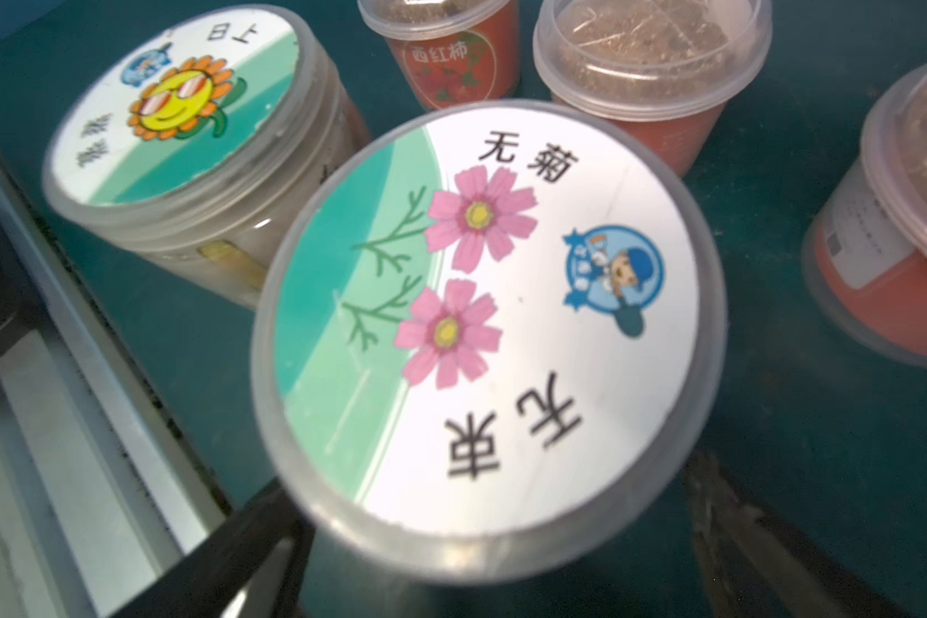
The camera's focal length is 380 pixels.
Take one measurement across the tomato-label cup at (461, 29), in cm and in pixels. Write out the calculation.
True span ≈ 6.9 cm
Edge pixels: (374, 29), (518, 29)
Span in pixels = 518 − 374 = 144 px
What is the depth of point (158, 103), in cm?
11.6
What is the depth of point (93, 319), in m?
0.20
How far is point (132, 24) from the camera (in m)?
0.36
